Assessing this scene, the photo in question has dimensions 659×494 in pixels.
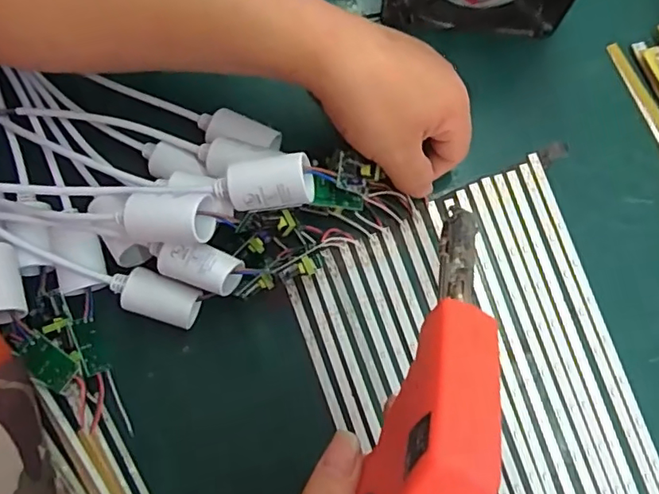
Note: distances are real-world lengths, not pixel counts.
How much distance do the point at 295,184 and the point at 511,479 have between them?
0.705 feet

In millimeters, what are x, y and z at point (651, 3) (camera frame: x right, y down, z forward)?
(221, -168, 374)

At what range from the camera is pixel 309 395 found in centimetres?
33.7

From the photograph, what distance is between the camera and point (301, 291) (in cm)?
34.9

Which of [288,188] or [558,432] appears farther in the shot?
[558,432]

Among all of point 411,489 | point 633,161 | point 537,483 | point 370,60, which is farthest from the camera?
point 633,161

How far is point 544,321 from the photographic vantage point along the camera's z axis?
0.341 meters

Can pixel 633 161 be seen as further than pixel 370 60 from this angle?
Yes

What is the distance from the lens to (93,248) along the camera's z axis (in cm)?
33.3

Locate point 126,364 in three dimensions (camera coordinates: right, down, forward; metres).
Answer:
(-0.129, 0.074, 0.345)

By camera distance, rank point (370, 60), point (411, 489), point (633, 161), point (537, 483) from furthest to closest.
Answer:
point (633, 161) > point (537, 483) > point (370, 60) > point (411, 489)

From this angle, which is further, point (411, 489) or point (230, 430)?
point (230, 430)

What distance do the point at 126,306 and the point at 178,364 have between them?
1.99 inches

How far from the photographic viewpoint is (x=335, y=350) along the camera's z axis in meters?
0.338

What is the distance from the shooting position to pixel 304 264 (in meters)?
0.320

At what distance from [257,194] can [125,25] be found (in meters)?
0.112

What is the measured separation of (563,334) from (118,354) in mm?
280

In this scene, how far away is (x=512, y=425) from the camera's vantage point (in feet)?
1.091

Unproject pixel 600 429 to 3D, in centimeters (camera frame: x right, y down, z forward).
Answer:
(16.4, 11.0, 32.9)

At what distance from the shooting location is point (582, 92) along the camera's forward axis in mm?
368

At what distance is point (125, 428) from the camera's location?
33.9 cm

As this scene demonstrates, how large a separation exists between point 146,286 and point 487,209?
220 mm

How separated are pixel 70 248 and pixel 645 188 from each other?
0.368 meters
